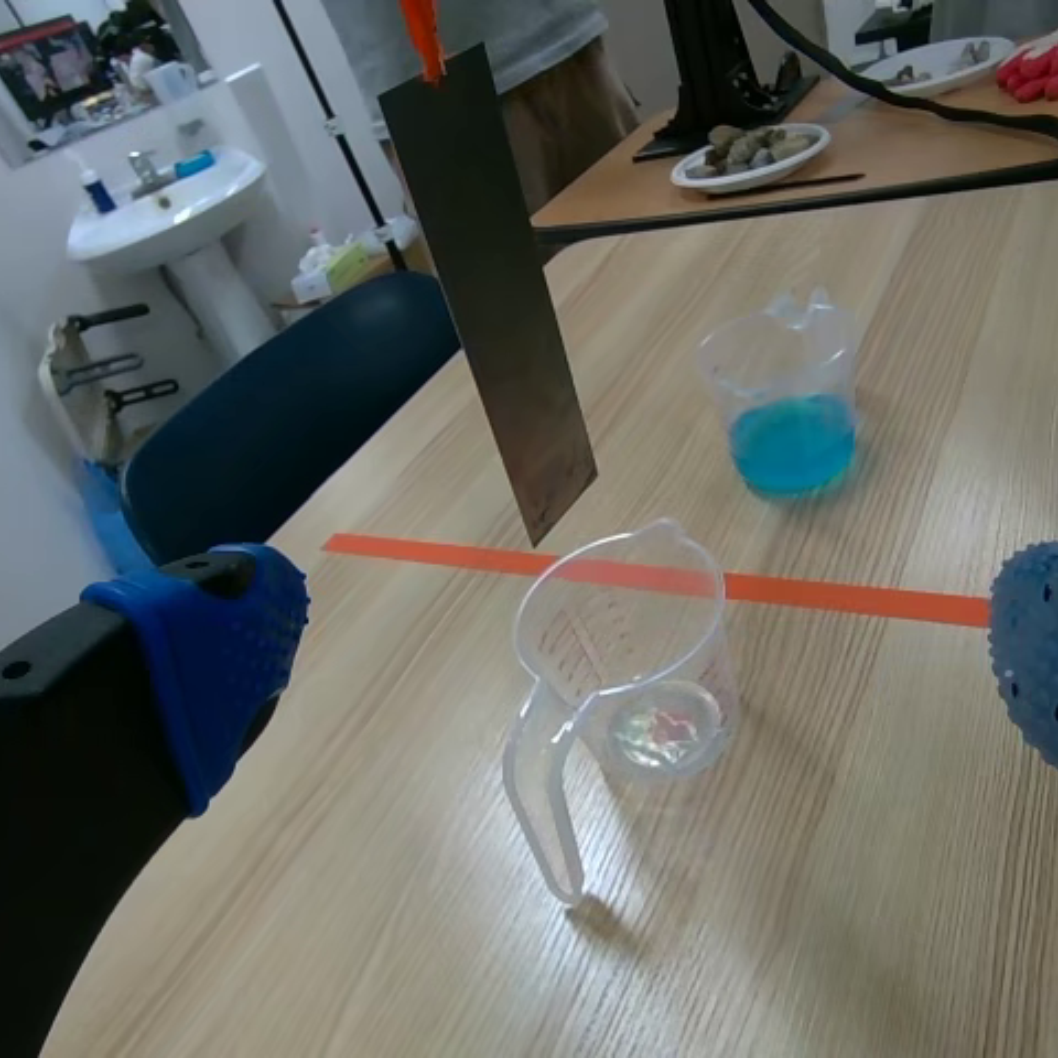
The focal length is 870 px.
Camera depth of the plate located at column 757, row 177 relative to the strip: farther.
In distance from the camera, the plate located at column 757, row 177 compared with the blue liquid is farther.
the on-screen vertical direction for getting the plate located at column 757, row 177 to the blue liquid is down
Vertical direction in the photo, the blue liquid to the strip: down.
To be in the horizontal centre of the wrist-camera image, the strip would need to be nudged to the left.
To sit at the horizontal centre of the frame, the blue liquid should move left.
